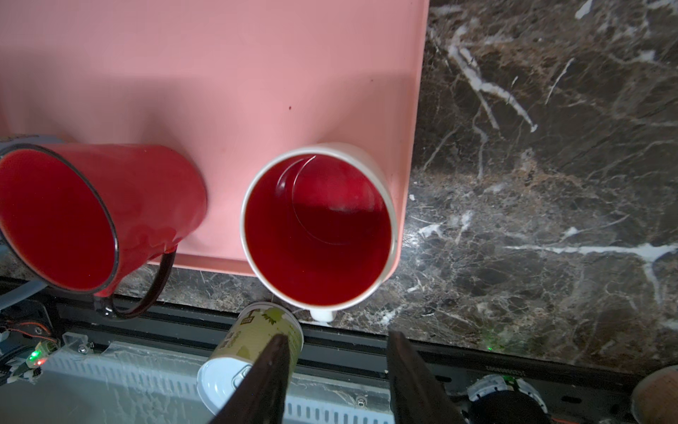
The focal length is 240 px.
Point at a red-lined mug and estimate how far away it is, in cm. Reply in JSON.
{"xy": [109, 214], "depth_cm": 13.3}
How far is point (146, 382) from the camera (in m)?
0.302
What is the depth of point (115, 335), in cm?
29.0
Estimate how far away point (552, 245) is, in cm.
18.7
